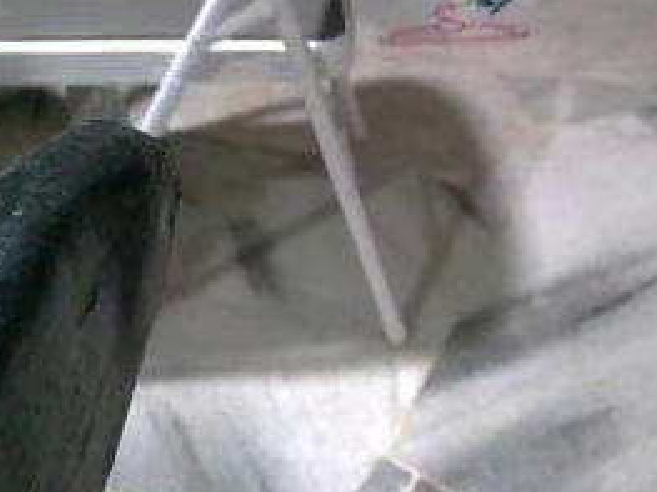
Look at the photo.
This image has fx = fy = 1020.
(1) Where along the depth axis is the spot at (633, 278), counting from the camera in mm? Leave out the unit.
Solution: 1252
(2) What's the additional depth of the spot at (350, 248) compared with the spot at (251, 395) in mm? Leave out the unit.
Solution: 173
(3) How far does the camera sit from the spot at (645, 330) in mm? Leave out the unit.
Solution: 1188
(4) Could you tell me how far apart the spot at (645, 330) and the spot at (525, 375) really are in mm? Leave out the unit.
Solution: 164
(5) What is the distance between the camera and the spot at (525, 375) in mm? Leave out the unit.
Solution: 1147
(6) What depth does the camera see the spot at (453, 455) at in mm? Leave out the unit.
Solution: 1074
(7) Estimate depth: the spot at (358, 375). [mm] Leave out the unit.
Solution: 1159
